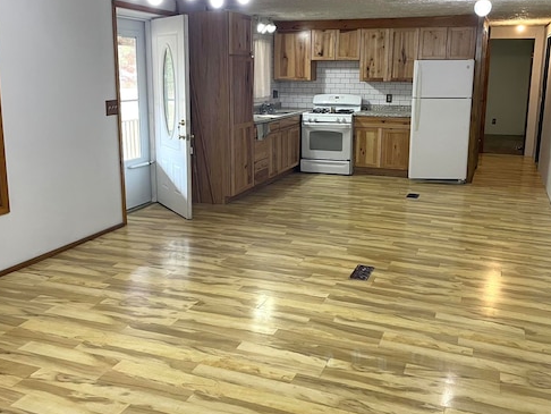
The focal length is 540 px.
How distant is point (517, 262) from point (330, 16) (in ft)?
14.1

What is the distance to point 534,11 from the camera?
6636 millimetres

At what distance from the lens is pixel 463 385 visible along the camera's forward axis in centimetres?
259

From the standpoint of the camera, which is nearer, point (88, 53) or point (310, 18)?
point (88, 53)

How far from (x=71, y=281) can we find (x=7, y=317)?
1.91ft

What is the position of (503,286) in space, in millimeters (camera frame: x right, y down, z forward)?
(1588, 550, 3756)

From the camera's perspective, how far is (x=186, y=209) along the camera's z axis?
5.42 m

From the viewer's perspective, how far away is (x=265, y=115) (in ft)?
23.7

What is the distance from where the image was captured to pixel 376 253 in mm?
4439

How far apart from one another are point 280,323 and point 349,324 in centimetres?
41

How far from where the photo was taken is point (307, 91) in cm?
841

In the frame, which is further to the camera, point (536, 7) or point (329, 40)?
point (329, 40)

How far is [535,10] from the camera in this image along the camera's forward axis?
6.50 metres

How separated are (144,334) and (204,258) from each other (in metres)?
1.28

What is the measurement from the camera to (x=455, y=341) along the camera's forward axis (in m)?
2.99

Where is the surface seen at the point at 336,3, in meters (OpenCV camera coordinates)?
(0.65, -2.17, 5.72)

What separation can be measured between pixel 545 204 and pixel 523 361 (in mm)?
3754

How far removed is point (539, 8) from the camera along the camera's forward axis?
625cm

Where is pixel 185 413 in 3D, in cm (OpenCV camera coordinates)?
(-39, 89, 240)

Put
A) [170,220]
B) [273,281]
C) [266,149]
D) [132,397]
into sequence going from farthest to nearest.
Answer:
[266,149] → [170,220] → [273,281] → [132,397]

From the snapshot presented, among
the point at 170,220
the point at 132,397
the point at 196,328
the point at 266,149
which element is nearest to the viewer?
the point at 132,397

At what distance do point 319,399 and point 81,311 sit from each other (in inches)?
65.8

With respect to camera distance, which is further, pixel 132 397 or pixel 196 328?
pixel 196 328
